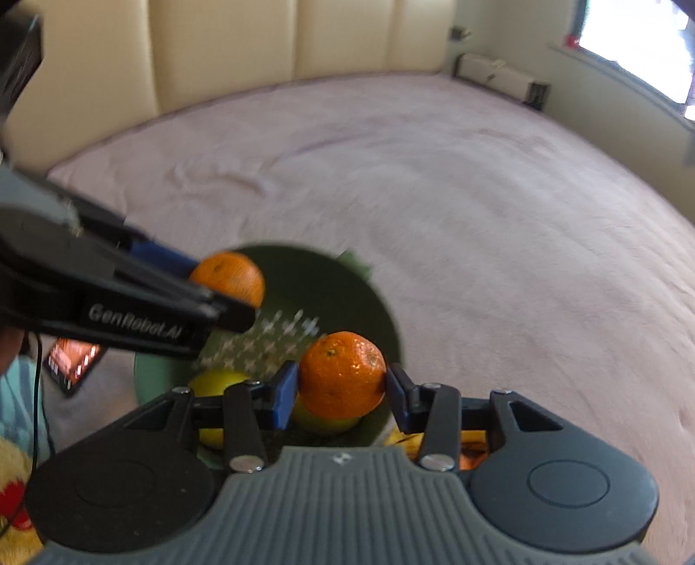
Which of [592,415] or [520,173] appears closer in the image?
[592,415]

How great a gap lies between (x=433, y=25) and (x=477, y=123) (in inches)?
31.22

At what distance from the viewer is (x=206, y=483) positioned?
0.05 meters

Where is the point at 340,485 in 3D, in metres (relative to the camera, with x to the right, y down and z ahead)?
(0.000, 0.035, 0.052)

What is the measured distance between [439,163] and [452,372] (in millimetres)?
456

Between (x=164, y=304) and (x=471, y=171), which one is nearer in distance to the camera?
(x=164, y=304)

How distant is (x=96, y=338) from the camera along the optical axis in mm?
74

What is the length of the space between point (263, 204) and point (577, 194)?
697mm

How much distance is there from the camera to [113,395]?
24.9 cm

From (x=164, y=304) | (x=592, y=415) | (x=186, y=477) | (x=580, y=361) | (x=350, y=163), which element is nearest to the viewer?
(x=186, y=477)

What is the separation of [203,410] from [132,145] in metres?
0.81

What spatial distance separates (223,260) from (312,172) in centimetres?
39.2

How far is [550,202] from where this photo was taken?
0.56m

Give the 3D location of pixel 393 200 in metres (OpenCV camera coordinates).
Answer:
(0.078, -0.144, 0.487)

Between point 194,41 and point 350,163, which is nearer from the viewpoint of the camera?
point 350,163

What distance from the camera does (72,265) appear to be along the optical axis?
0.213 ft

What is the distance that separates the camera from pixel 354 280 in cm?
26.5

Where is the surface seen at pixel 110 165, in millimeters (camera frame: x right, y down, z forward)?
(-520, -285, 550)

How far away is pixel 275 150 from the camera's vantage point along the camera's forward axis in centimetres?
57.9

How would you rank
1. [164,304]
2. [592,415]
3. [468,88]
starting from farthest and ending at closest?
[468,88], [592,415], [164,304]

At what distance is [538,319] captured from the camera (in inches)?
13.73

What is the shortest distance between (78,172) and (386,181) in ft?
2.32

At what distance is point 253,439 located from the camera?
2.61 inches
